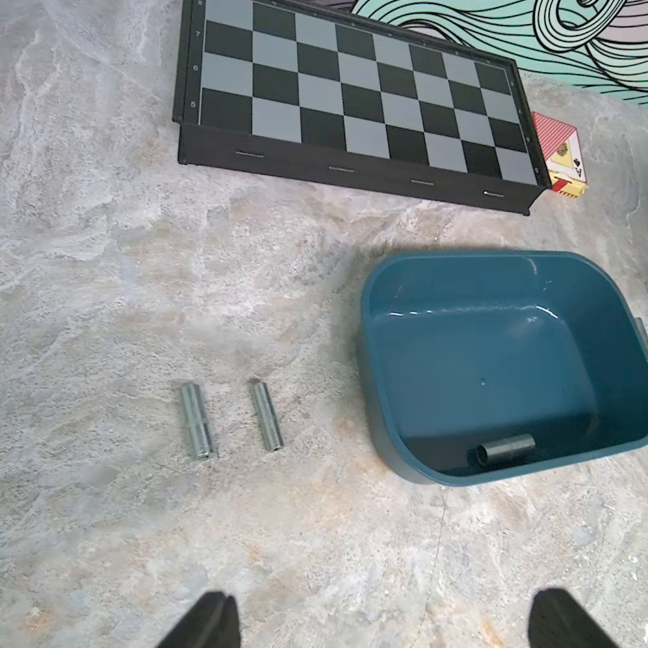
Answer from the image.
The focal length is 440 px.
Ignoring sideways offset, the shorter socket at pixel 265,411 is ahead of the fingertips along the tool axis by 19.4 centimeters.
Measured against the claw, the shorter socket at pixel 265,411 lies left.
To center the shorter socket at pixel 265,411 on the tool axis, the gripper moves 8.4 centimeters left and 7.9 centimeters down.
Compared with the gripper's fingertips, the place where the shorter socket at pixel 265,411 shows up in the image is higher.
